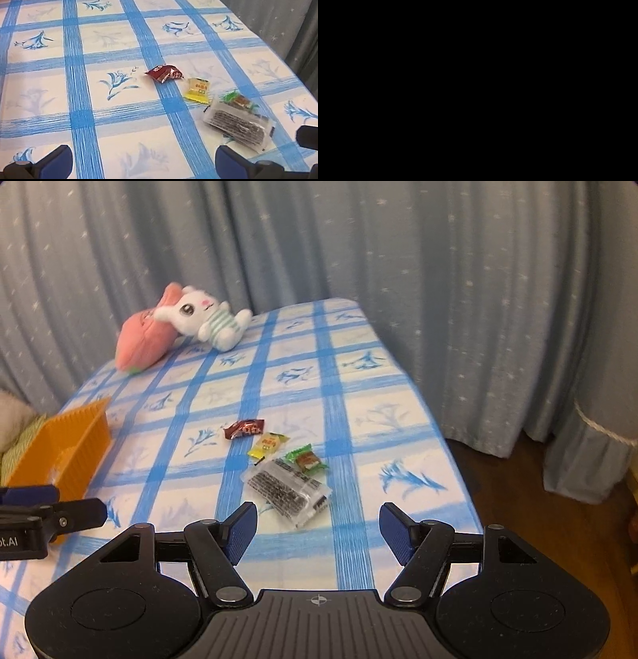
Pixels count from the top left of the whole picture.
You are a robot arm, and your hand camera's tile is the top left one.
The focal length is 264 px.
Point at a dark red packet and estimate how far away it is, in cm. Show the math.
Pixel: (164, 73)
Opposite edges: (150, 76), (179, 70)
Apparent span = sqrt((179 - 150)**2 + (76 - 70)**2) = 30 px
True span ~ 4.2 cm
Depth = focal length * true span / apparent span = 264 * 4.2 / 30 = 37.0 cm
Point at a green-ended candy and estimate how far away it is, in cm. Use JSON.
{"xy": [239, 102], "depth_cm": 31.9}
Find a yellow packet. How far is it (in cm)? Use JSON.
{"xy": [197, 88], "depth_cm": 34.1}
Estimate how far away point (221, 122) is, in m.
0.292
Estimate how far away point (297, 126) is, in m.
0.314
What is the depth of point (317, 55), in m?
1.221
